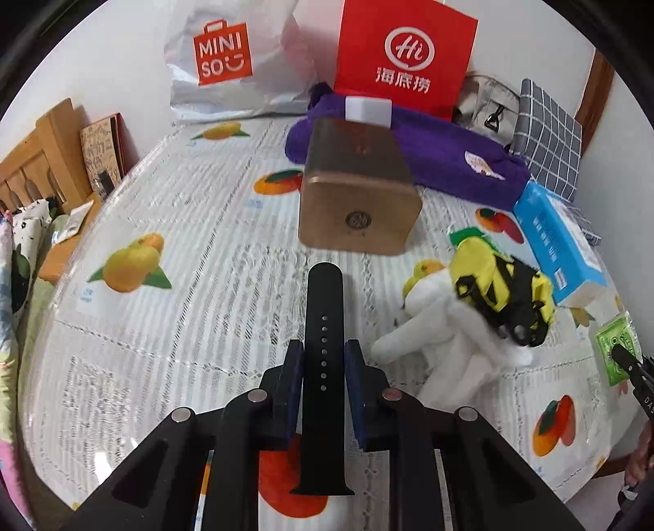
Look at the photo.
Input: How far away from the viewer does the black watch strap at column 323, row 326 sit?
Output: 0.126m
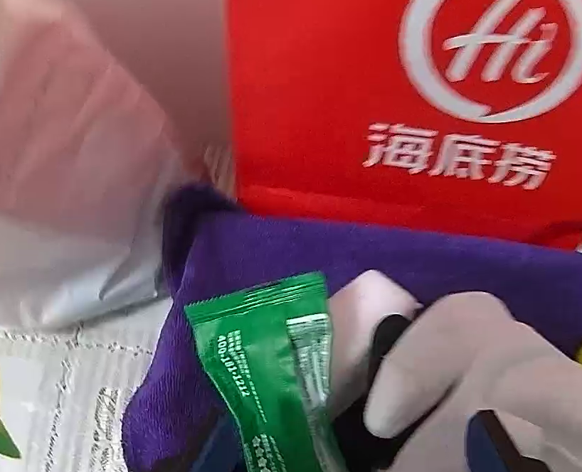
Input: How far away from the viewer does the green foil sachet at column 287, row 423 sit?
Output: 0.151m
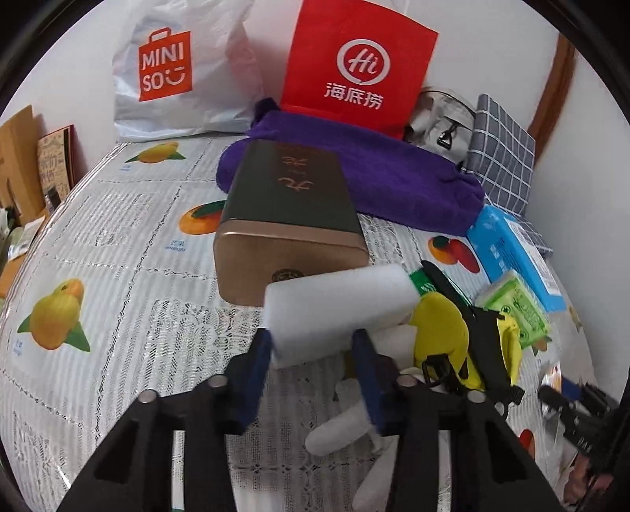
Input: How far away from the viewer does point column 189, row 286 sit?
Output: 0.150m
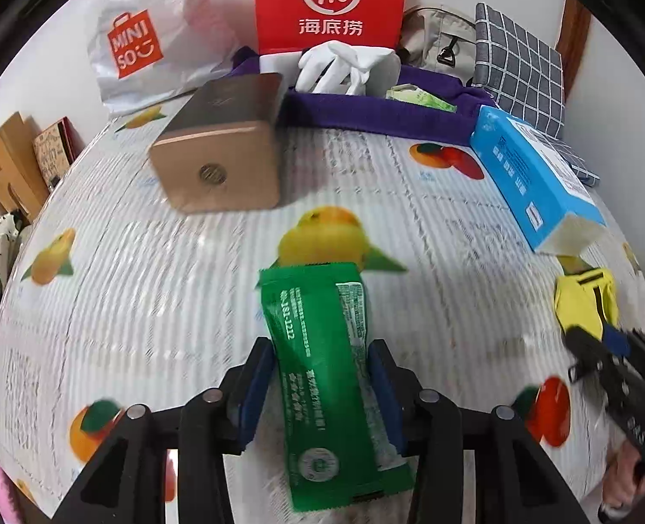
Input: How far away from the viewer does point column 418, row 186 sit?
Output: 0.200m
